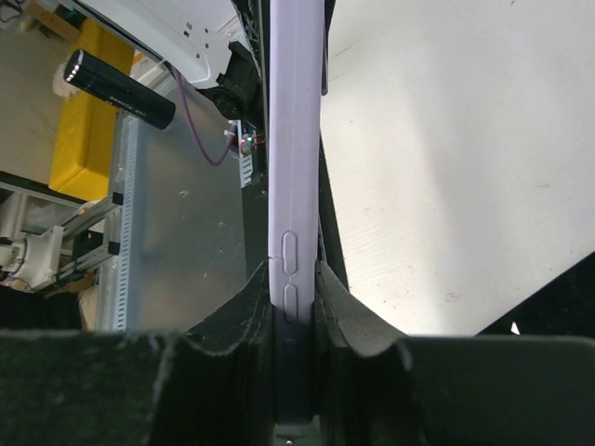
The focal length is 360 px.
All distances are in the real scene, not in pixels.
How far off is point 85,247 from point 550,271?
3.080ft

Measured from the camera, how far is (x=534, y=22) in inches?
15.27

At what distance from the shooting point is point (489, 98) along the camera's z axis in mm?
396

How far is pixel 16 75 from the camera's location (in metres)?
2.233

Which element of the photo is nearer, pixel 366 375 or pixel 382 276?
pixel 366 375

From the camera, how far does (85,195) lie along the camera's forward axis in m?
2.372

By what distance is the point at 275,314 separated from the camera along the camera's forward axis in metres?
0.097

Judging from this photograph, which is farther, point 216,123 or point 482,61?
point 216,123

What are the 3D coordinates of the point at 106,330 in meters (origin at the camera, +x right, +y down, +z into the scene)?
(-0.394, 0.215, 0.736)

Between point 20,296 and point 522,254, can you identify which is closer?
point 522,254

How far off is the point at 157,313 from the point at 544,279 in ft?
1.926

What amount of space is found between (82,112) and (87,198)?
21.79 inches

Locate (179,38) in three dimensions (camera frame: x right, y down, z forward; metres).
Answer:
(-0.144, -0.226, 0.434)

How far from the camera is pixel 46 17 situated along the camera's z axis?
2.218m

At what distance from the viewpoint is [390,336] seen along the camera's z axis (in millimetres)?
74

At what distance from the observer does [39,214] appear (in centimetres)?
237.6

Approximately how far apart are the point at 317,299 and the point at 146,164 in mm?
812
